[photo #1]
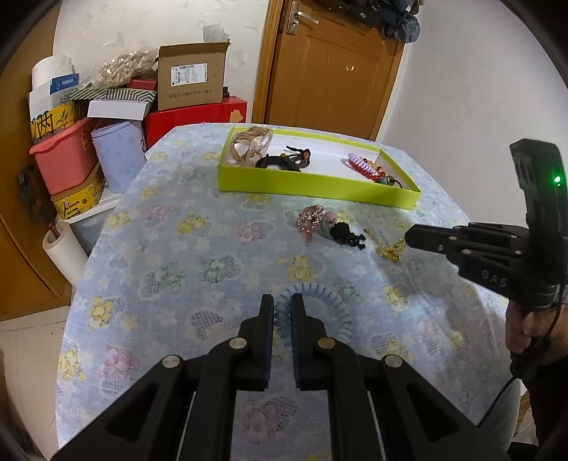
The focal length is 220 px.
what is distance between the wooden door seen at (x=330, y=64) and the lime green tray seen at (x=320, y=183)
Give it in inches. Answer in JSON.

{"estimate_in": 40.0}

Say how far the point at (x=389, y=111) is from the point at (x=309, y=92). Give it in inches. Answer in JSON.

{"estimate_in": 27.3}

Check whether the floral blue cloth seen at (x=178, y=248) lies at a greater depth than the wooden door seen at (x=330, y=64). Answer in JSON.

{"estimate": false}

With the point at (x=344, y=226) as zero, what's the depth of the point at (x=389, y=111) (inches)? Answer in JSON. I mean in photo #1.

{"estimate_in": 37.9}

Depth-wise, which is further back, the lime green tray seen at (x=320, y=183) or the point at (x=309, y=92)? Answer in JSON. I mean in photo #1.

{"estimate": "point at (x=309, y=92)"}

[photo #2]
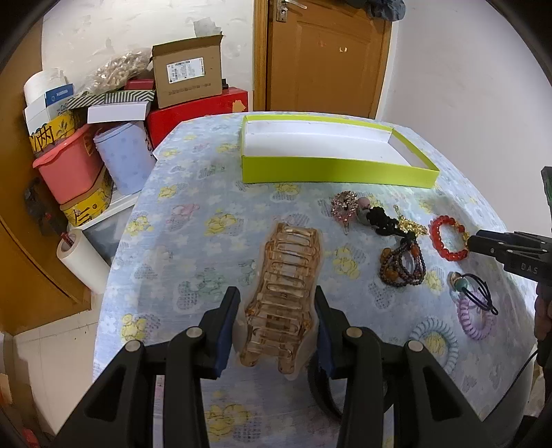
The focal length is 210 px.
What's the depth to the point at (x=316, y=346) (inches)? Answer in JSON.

{"estimate_in": 3.4}

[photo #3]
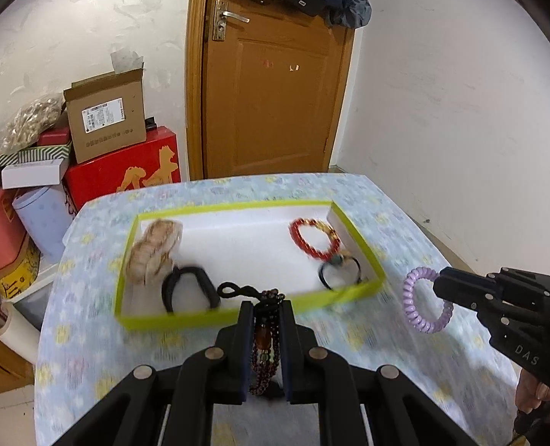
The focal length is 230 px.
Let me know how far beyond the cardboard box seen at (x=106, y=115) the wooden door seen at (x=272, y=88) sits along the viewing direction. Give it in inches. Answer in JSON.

{"estimate_in": 17.2}

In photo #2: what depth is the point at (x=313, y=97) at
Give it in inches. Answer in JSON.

{"estimate_in": 36.8}

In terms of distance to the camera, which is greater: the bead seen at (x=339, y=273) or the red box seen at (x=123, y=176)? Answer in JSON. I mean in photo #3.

{"estimate": "red box"}

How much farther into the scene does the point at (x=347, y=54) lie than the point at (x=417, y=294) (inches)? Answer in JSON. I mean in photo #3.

{"estimate_in": 30.6}

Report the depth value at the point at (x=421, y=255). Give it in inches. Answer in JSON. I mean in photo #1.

{"estimate_in": 8.6}

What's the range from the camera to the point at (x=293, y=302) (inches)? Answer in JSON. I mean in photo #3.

{"estimate_in": 8.0}

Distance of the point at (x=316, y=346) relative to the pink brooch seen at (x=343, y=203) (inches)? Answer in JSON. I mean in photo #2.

{"estimate_in": 6.0}

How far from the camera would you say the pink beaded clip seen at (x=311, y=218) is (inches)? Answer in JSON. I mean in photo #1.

{"estimate_in": 8.7}

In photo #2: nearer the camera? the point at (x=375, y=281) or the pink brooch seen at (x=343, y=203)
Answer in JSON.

{"estimate": "point at (x=375, y=281)"}

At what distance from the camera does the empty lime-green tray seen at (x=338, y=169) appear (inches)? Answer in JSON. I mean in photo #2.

{"estimate_in": 8.6}

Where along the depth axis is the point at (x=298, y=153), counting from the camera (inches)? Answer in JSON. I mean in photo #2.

{"estimate_in": 10.9}

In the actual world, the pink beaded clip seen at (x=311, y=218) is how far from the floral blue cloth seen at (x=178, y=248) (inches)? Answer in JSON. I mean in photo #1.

{"estimate_in": 5.2}

